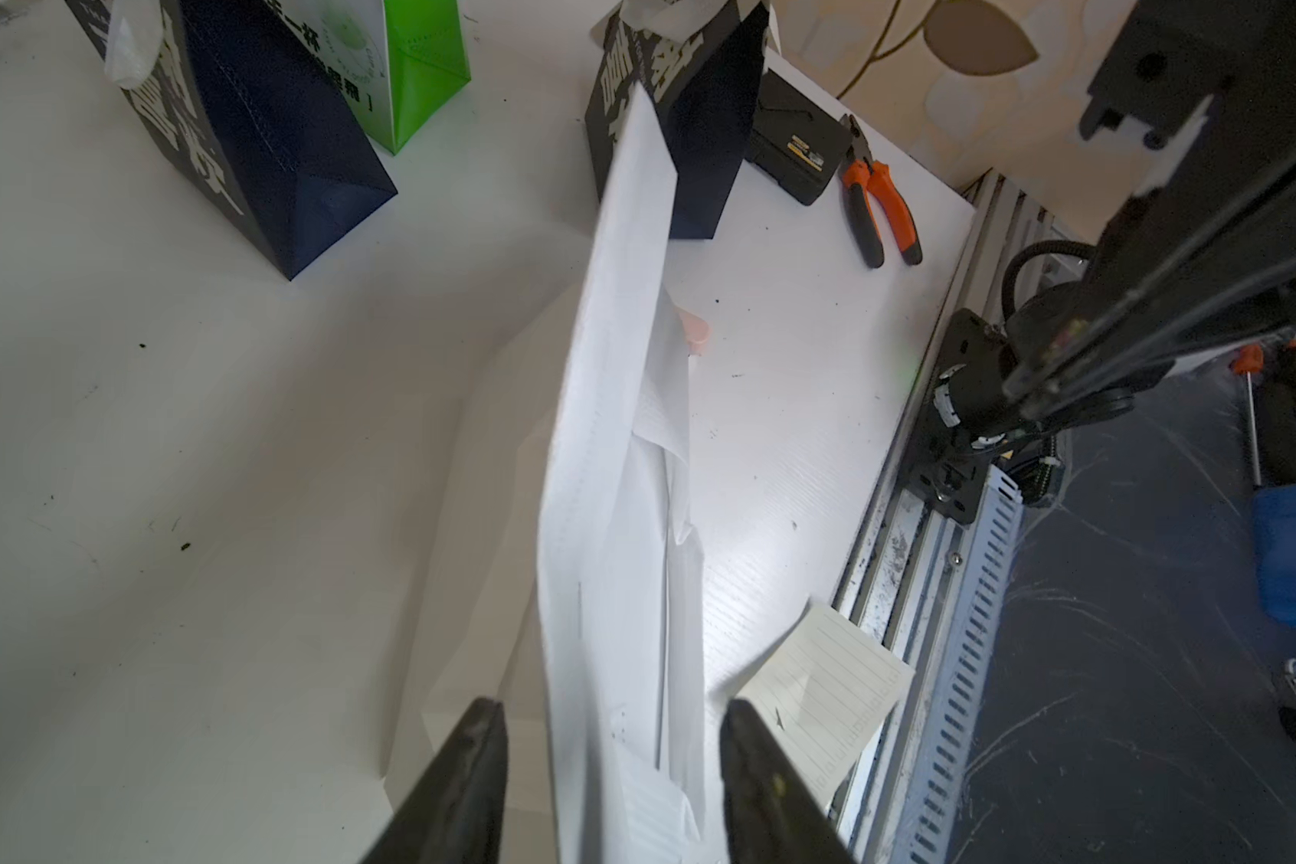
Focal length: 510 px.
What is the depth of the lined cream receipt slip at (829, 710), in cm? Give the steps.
Actual span ≈ 8.7 cm
Opposite edges: (764, 662), (869, 740)
Span in the image = √((869 - 764)² + (740 - 662)²) = 131 px
Depth = focal length · actual span / span in the image = 510 · 8.7 / 131 = 33.9 cm
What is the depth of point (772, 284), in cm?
45.1
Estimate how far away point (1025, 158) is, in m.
0.568
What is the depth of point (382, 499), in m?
0.321
